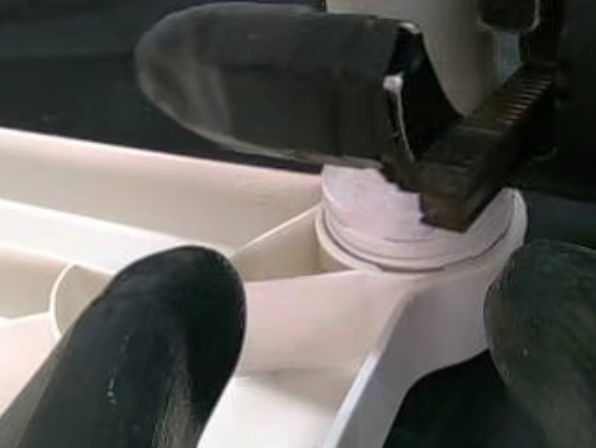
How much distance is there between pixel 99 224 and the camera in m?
0.237

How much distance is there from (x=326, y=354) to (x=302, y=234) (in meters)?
0.037

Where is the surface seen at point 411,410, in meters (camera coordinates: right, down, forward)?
(0.028, 0.046, 0.189)

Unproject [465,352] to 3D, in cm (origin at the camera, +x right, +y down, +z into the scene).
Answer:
(4.2, 3.3, 19.3)

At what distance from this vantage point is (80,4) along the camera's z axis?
0.407 meters

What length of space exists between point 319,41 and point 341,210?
0.054m

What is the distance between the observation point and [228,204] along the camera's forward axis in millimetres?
226

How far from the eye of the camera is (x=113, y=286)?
0.293 feet

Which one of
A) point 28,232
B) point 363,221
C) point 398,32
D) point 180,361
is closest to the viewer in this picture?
point 180,361

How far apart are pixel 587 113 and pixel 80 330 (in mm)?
93

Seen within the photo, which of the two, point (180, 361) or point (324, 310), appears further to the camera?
point (324, 310)

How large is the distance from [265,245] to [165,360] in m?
0.133

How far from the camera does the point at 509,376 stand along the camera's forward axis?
0.095 m

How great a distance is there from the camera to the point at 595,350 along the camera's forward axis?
0.072m

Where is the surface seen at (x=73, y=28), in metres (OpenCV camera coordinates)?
(-0.112, -0.097, 0.386)

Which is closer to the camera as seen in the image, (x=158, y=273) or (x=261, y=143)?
(x=158, y=273)

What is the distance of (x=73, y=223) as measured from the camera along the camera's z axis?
0.770ft

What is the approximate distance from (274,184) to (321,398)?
0.066 meters

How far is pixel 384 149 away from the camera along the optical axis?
0.447ft

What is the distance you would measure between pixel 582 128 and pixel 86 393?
0.099 m

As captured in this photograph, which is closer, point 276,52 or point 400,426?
point 276,52

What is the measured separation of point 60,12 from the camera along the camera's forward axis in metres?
0.403

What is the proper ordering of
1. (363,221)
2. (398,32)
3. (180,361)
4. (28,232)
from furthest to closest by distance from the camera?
(28,232)
(363,221)
(398,32)
(180,361)
